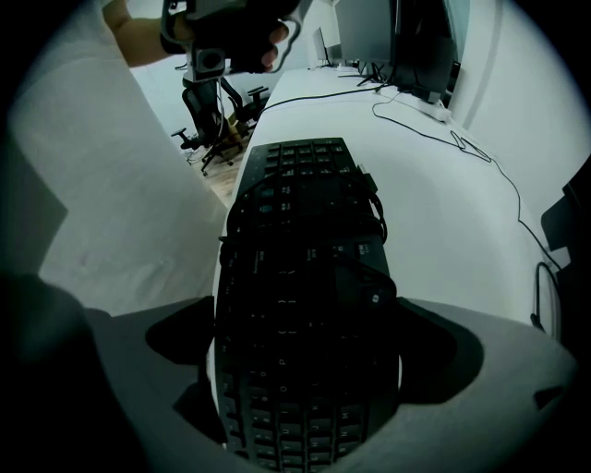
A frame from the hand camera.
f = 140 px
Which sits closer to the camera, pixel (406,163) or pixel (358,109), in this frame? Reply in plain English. The closer one is pixel (406,163).
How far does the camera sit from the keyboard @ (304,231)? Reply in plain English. I'd estimate 10.9 cm.
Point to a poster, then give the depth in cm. No poster in view, so I can't say.
